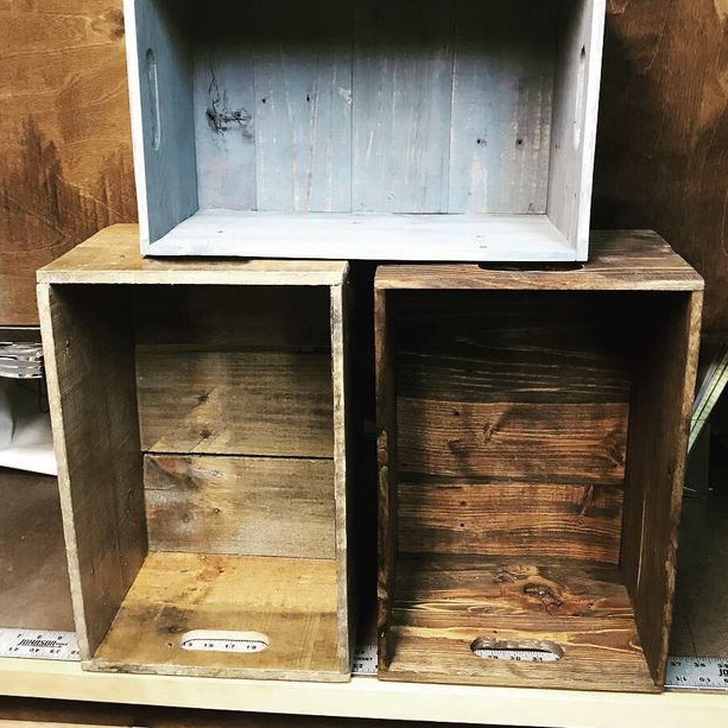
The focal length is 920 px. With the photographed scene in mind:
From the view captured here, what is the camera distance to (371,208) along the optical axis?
1221mm

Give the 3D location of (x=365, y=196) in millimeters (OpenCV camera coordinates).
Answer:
(2, -222, 1217)

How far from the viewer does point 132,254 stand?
41.2 inches

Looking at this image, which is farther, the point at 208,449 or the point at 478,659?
the point at 208,449

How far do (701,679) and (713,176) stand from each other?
1.96ft

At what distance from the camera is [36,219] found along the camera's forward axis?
4.04ft

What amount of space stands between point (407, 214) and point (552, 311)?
0.23m

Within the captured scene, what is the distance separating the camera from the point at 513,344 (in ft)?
4.03

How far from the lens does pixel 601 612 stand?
120 centimetres

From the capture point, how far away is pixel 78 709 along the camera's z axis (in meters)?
1.14

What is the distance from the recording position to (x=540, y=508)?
1.29m

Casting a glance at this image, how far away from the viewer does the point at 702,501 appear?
4.78 feet

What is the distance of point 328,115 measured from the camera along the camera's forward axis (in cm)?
119

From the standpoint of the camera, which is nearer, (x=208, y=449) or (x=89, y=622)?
(x=89, y=622)

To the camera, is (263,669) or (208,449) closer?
(263,669)

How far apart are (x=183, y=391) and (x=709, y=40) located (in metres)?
0.81

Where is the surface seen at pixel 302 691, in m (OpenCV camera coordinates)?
(-0.07, 0.38, 1.07)

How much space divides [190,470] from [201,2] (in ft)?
2.10

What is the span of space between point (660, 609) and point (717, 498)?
0.50 metres

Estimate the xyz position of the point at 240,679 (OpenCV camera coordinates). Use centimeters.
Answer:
(-14, 37, 108)

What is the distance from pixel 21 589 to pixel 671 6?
3.67ft
